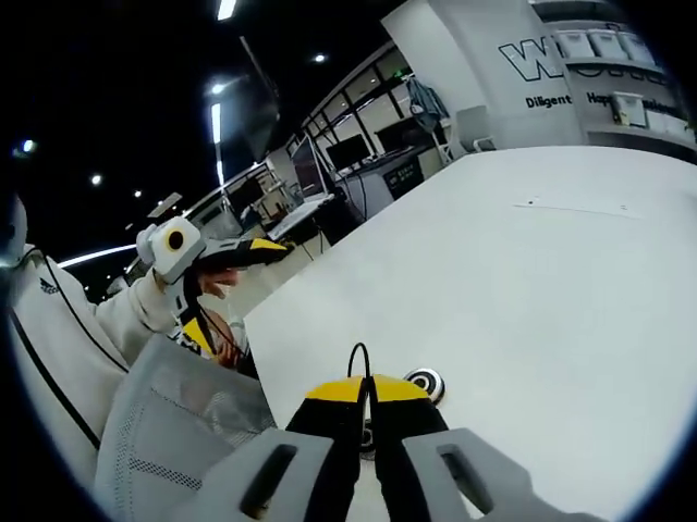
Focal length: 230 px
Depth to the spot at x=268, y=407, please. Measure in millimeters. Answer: 296 mm.
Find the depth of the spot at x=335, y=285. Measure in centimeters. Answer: 47.7 cm.
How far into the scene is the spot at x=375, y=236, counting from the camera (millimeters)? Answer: 600 mm.
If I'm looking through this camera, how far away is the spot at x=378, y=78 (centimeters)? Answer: 287.6 cm.
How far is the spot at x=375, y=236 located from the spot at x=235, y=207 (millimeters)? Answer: 3545 mm.
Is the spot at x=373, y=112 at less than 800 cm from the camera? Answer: Yes.
